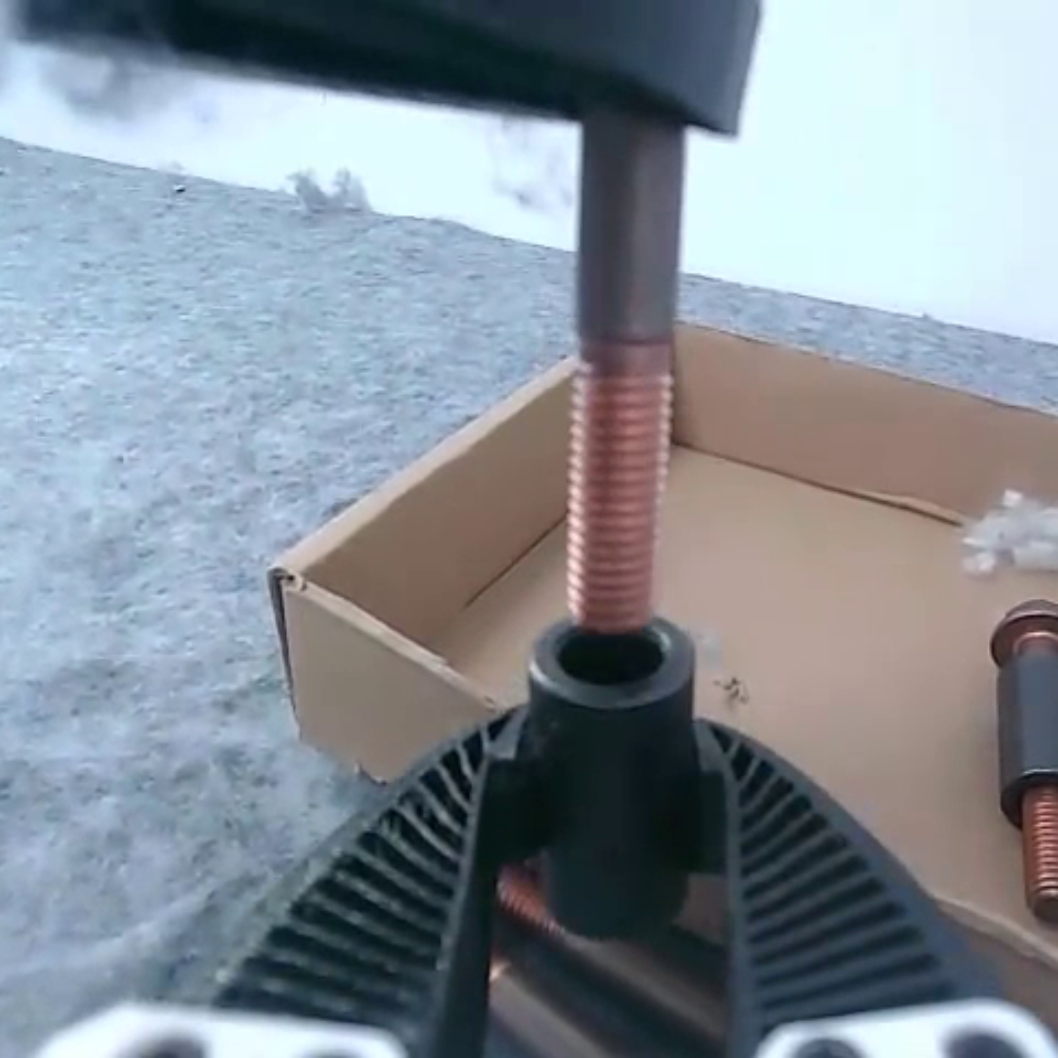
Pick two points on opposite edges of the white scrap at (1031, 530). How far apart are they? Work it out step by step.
Real span ≈ 1.9 cm
Endpoints: (1029, 570), (1033, 497)
Apparent span = sqrt((1033 - 1029)^2 + (570 - 497)^2) = 73 px
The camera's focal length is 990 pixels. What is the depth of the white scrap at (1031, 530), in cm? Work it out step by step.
Depth = focal length * real span / apparent span = 990 * 1.9 / 73 = 25.8 cm
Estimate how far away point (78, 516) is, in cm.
26.4
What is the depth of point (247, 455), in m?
0.295
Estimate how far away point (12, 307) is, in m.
0.379
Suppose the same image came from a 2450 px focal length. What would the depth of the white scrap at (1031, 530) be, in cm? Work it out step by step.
Depth = focal length * real span / apparent span = 2450 * 1.9 / 73 = 63.8 cm
